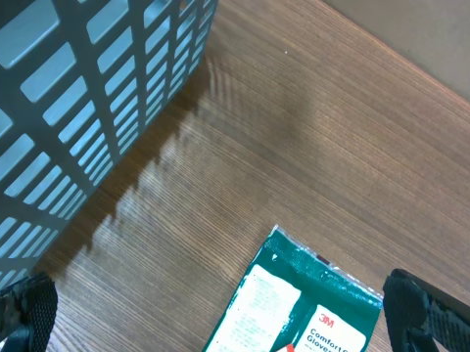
Which direction, left or right, aligns the end effector with the grey basket at (46, 77)? Answer: Left
Camera distance of the grey basket at (46, 77)? Answer: 13.0 centimeters
by how far is the grey basket at (46, 77) above or below the gripper axis in the wrist cam image Answer: Up: 5.2 centimeters
